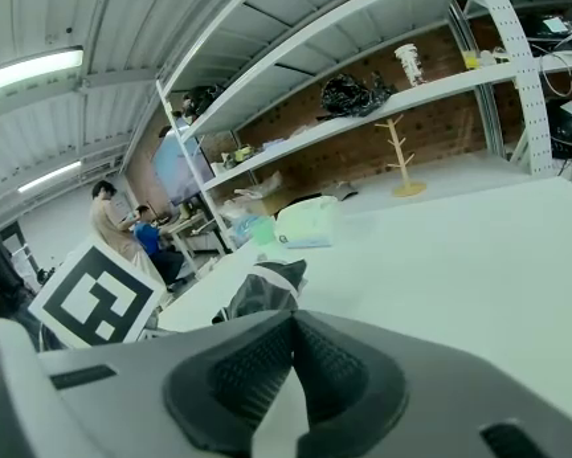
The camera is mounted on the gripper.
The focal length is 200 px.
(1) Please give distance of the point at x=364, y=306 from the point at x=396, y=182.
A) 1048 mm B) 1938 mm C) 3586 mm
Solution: A) 1048 mm
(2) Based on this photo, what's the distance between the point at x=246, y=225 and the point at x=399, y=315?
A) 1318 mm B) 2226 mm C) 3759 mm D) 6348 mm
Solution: A) 1318 mm
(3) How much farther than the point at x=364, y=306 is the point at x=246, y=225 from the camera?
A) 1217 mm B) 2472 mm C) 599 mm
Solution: A) 1217 mm
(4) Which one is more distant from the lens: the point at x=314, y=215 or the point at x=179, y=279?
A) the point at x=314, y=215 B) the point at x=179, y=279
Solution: B) the point at x=179, y=279
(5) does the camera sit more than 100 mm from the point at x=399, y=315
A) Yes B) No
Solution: A) Yes
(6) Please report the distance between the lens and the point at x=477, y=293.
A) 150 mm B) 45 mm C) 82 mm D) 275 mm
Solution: A) 150 mm
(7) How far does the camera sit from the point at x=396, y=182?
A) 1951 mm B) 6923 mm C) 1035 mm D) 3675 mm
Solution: C) 1035 mm
